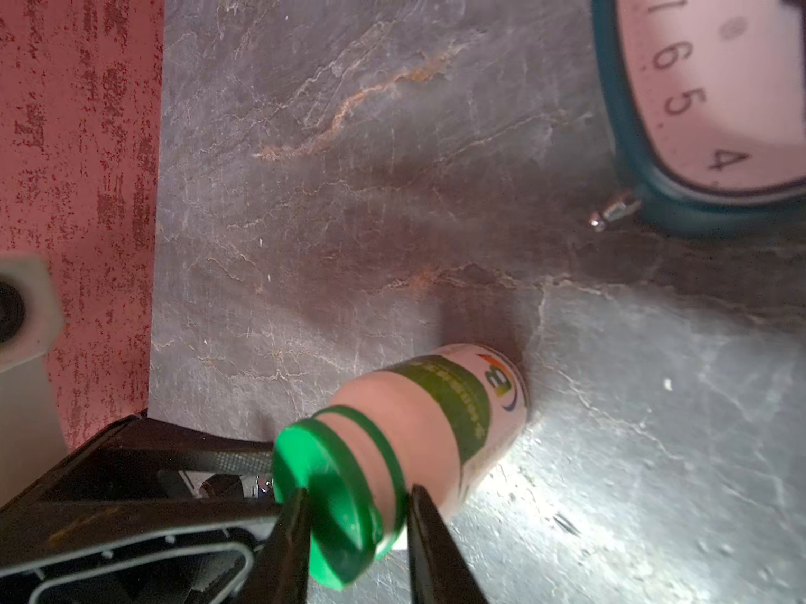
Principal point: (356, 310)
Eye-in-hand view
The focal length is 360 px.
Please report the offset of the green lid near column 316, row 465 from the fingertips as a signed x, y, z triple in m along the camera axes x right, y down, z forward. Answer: (-0.008, -0.014, -0.006)
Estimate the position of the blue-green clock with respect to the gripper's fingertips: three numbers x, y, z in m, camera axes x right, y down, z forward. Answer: (0.085, -0.097, -0.016)
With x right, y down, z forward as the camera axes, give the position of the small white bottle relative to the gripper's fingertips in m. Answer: (0.019, -0.021, 0.004)
